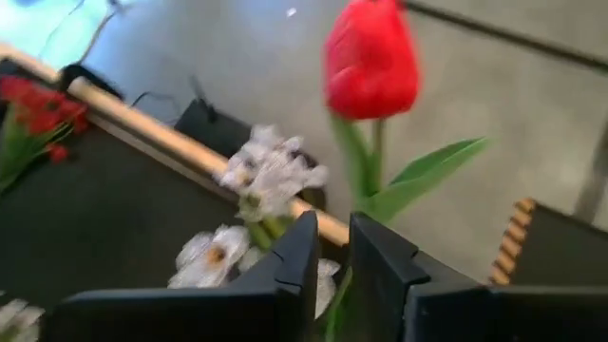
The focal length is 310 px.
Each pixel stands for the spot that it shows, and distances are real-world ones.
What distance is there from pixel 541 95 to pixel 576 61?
0.840 ft

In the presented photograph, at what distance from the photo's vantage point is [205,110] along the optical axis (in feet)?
3.140

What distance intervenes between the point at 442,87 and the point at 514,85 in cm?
32.3

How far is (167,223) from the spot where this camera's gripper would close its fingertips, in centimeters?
44.5

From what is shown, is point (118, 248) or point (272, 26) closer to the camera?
point (118, 248)

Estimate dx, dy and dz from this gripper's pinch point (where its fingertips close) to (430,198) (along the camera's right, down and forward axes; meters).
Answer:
(0.494, 0.095, 1.179)

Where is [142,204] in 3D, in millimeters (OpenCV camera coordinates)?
(-272, 55, 499)

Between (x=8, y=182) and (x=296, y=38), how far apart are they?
4.638ft

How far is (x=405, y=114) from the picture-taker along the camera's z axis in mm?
1426

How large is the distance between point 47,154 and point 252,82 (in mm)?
1152

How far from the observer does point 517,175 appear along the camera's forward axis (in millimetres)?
1276

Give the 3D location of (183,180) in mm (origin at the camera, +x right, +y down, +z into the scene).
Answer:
(-207, 15, 503)

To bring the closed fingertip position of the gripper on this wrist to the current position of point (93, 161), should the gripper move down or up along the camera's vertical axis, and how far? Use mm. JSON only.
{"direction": "up", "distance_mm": 34}

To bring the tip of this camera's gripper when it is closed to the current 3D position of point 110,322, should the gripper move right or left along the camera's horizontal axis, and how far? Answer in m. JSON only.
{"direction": "left", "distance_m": 0.033}

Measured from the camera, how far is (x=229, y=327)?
0.034 meters

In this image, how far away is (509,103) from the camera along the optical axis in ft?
4.538

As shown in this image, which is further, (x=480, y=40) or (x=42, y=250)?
(x=480, y=40)

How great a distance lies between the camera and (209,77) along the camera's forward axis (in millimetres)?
1644

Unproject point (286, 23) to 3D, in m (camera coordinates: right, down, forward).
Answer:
(-0.132, -0.817, 1.698)

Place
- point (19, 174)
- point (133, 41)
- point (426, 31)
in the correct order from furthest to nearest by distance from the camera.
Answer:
point (133, 41) → point (426, 31) → point (19, 174)

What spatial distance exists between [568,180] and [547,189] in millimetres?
94

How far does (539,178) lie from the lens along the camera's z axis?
126.2 centimetres

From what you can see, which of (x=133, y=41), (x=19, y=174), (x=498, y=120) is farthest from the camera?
(x=133, y=41)

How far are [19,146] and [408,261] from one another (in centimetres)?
70.4

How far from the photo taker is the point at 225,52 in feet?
5.528

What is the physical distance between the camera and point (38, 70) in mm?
603

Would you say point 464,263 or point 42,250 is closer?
point 42,250
